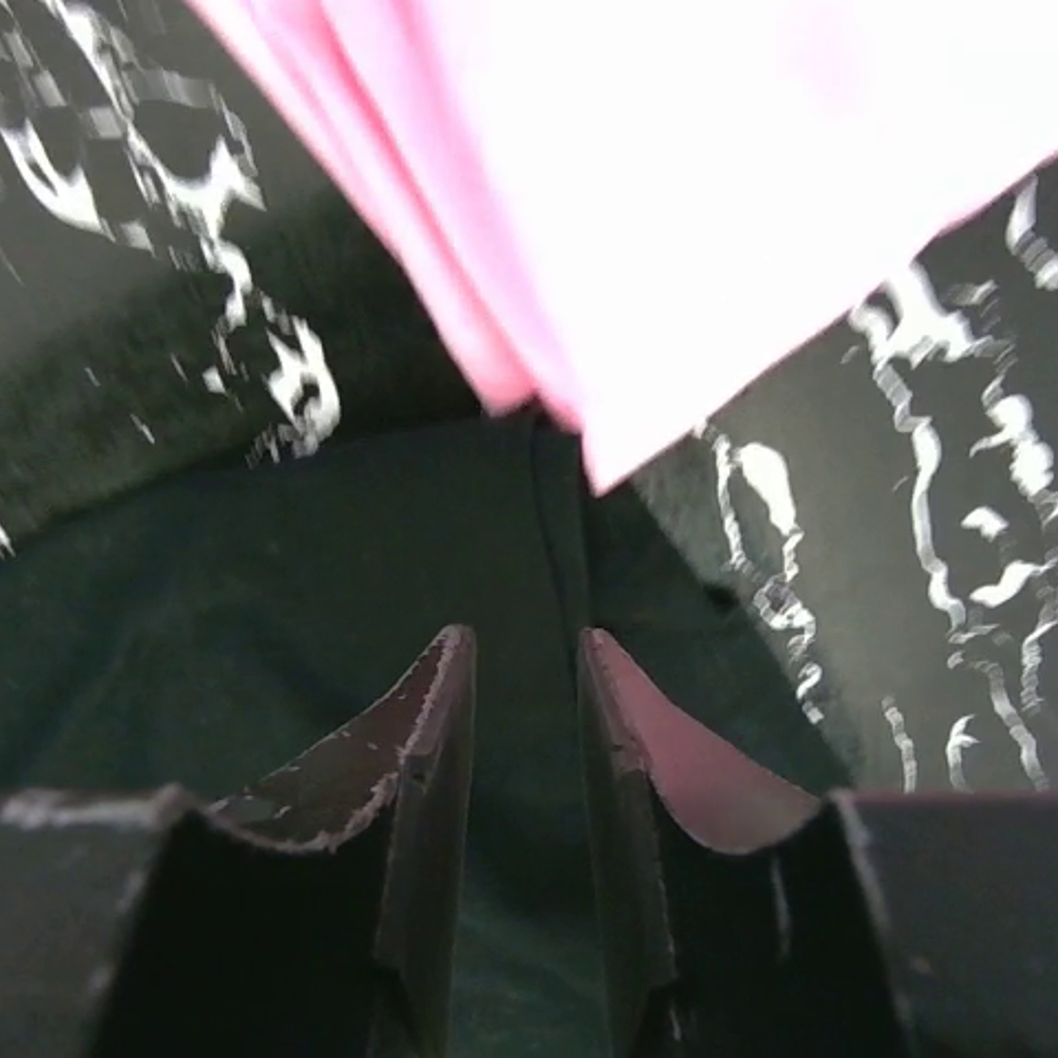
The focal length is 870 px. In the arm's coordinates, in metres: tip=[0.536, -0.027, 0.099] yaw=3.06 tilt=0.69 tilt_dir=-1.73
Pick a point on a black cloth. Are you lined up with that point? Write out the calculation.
Black cloth: at (199, 627)
Spot straight below the gripper: (507, 556)
Error right in the picture ≈ -0.084 m
Error up in the picture ≈ -0.019 m
Picture right, in the arm's axes = (cos(yaw), sin(yaw)) = (cos(3.06), sin(3.06)) = (-0.997, 0.082)
Picture up, in the arm's axes = (-sin(yaw), cos(yaw)) = (-0.082, -0.997)
Move = error right × picture right + error up × picture up = -0.084 × (-0.997, 0.082) + (-0.019) × (-0.082, -0.997) = (0.085, 0.012) m
Target = tip + move = (0.536, -0.027) + (0.085, 0.012) = (0.621, -0.015) m
Length of the move = √(0.085² + 0.012²) = 0.086 m
Lined up (within 0.02 m)? 0.086 ≥ 0.02, so no
